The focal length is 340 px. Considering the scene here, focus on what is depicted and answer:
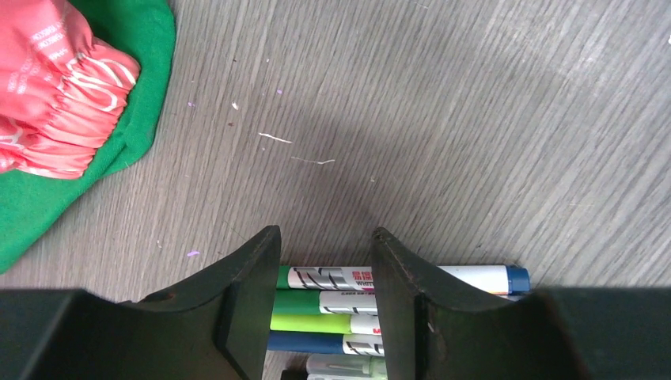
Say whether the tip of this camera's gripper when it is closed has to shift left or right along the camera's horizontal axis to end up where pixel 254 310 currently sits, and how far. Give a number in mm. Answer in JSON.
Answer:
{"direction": "left", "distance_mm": 19}

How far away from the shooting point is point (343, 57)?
140 mm

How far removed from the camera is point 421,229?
144mm

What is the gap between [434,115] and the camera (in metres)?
0.134

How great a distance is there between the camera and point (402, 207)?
0.145m

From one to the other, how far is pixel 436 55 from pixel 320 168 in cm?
6.5

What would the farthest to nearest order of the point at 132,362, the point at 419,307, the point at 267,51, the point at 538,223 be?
1. the point at 267,51
2. the point at 538,223
3. the point at 419,307
4. the point at 132,362

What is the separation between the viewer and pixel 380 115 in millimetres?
140

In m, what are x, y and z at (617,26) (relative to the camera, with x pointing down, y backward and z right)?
(-0.055, -0.110, 0.093)

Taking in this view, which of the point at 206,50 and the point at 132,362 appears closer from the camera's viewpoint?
the point at 132,362

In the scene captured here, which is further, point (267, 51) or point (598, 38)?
point (267, 51)

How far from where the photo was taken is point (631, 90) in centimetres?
11.3

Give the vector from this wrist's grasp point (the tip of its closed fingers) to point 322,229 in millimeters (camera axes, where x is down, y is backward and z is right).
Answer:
(-2, -9, -1)

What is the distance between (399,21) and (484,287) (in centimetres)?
10.8

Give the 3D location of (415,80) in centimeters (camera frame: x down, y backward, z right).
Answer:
(-4.4, -13.3, 3.3)

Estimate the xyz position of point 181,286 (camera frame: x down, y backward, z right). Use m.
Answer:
(0.022, -0.083, -0.037)

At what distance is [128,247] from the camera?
20.1cm

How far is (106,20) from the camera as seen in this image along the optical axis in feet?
0.542

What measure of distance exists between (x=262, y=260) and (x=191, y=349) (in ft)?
0.173

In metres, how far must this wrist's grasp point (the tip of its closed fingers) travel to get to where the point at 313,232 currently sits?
0.012

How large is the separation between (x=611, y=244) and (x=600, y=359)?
0.121 m

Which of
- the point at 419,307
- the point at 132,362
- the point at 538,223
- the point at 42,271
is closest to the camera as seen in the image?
the point at 132,362

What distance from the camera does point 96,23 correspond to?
16.7cm

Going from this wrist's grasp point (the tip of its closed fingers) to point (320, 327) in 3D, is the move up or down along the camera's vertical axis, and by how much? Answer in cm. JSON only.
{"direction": "down", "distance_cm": 4.1}

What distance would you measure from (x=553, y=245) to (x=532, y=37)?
7.6cm

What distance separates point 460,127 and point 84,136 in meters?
0.172

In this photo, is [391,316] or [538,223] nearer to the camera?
[391,316]
